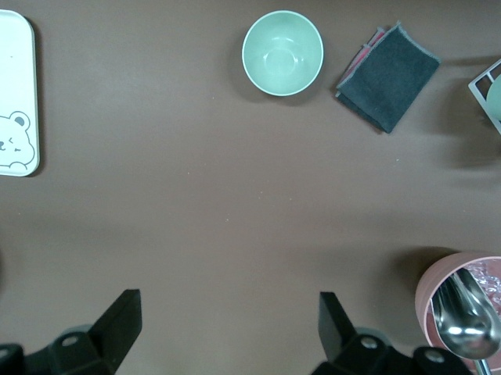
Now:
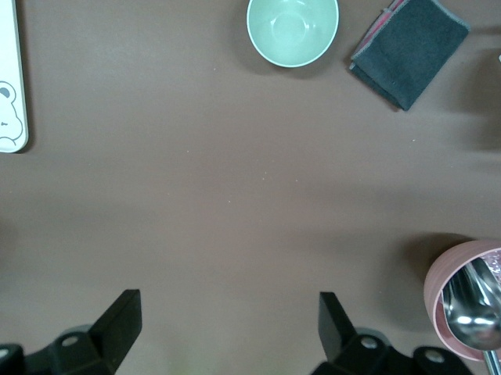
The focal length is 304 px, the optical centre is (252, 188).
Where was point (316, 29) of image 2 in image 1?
[304, 62]
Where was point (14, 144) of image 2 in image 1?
[25, 169]
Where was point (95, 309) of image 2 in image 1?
hidden
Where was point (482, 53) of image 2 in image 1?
[453, 82]
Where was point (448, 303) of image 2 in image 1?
[439, 315]
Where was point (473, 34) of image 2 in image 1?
[444, 66]
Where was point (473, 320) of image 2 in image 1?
[463, 330]
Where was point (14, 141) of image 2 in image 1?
[26, 165]
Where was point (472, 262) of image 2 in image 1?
[458, 274]
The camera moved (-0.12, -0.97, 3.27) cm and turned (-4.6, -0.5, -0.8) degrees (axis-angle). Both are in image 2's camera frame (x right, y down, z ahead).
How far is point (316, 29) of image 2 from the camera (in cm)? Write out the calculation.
Same point in image 1: (304, 62)
Lens distortion: small
With the camera's turn undone = (304, 62) rotated by (4.6, 0.5, 0.8) degrees = (311, 33)
Disparity in x = 311 - 316 = -5 px, too small to triangulate
Estimated depth ≈ 42.0 cm
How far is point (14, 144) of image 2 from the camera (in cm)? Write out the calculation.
Same point in image 1: (25, 169)
Lens distortion: small
With the camera's turn undone = (25, 169) rotated by (4.6, 0.5, 0.8) degrees = (28, 141)
Disparity in x = 28 - 14 = 14 px
Pixels from centre = 28 - 252 = -224 px
Depth = (focal length * move right - pixels from centre * move ahead) / disparity = (304 * (-0.12) - (-224) * 3.27) / 14 = (-36.48 - (-732.48)) / 14 = 696 / 14 = 49.7 cm
